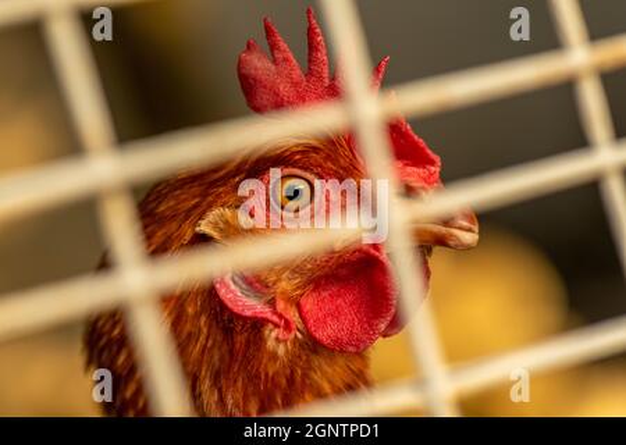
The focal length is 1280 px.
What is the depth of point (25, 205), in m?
0.235
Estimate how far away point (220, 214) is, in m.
0.334
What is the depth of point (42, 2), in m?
0.237
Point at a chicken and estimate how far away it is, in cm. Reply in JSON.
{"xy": [277, 302], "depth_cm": 33.7}
